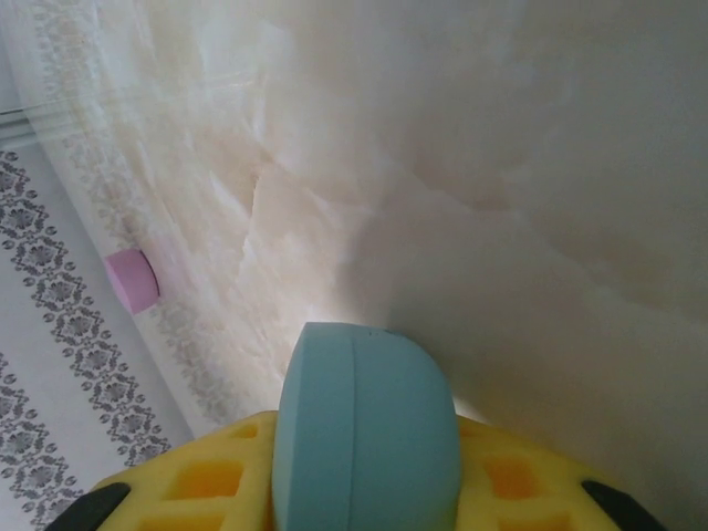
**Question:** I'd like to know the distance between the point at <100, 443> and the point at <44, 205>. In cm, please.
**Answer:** 38.1 cm

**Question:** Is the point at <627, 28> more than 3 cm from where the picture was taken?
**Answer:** yes

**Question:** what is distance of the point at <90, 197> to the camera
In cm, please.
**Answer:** 44.4 cm

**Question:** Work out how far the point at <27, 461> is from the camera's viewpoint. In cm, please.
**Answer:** 63.1 cm

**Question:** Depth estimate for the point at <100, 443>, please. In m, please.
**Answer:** 0.681 m

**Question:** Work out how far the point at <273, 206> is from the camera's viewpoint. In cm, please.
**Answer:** 12.3 cm

